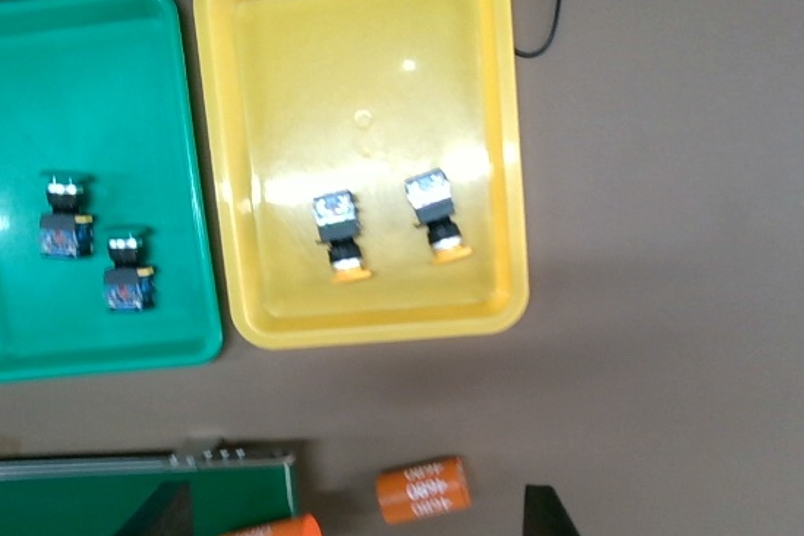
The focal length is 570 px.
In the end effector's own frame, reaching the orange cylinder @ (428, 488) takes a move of 4cm to the right, 16cm down and 34cm forward.
